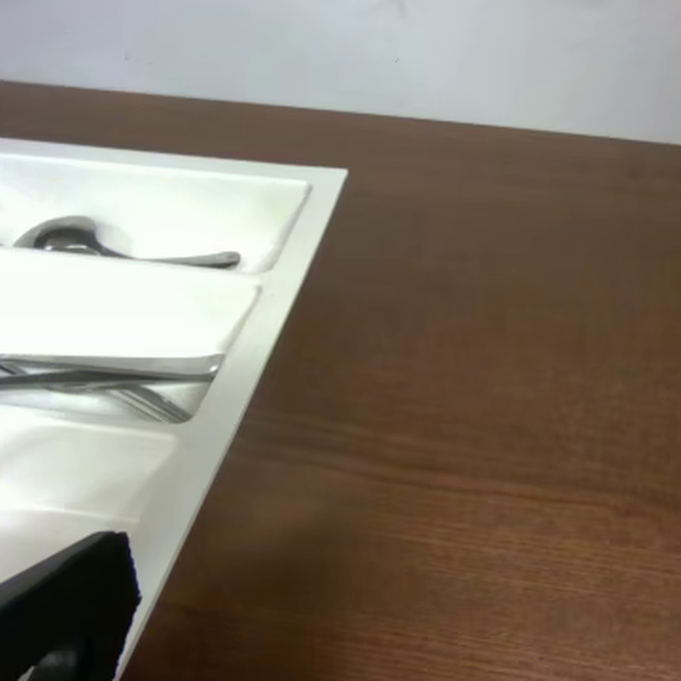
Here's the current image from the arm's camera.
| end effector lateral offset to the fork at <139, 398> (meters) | left 0.142 |
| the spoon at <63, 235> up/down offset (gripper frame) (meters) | down 0.031 |
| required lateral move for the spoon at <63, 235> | left |
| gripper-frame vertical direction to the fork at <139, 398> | down |
